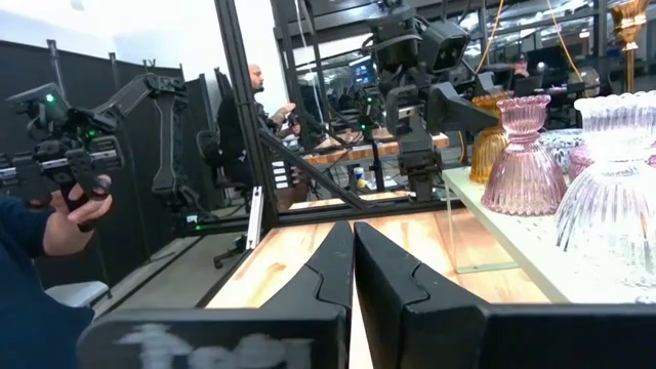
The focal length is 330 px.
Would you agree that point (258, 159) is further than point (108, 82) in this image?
No

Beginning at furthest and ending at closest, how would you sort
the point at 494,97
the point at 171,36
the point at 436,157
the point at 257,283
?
the point at 171,36 → the point at 436,157 → the point at 257,283 → the point at 494,97

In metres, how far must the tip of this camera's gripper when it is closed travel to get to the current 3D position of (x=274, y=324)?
0.077

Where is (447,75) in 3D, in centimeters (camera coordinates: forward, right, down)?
(41.5, 15.0, -13.7)

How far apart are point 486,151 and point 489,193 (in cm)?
8.0

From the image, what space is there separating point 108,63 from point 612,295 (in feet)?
10.824

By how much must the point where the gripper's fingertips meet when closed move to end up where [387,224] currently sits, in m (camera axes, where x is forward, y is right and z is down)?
(0.569, 0.113, 0.062)

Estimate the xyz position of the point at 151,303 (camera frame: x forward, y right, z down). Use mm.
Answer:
(2147, -1137, 770)

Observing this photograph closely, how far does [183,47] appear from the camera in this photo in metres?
3.432

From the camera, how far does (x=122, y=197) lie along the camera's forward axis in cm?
261.4

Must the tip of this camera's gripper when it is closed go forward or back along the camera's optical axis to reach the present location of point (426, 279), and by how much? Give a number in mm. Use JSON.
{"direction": "back", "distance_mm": 41}

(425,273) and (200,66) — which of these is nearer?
(425,273)

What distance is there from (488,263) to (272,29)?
3573 mm

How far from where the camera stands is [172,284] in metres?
2.365

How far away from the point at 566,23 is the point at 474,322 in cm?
430.6

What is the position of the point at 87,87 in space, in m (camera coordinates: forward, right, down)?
(2.418, -1.749, -0.712)

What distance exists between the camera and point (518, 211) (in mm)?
269

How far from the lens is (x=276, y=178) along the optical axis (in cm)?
81.5

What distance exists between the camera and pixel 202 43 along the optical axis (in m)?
3.486

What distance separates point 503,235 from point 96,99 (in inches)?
117.64

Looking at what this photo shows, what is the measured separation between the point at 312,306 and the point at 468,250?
515 mm

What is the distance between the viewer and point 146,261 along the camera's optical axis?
2780 mm

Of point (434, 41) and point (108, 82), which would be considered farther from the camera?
point (108, 82)

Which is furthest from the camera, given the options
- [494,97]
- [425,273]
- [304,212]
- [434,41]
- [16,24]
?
[16,24]

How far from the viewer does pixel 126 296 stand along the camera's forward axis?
91.65 inches

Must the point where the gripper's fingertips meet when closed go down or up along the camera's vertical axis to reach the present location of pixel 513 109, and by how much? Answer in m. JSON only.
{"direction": "up", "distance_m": 0.081}

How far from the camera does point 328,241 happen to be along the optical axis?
0.090 metres
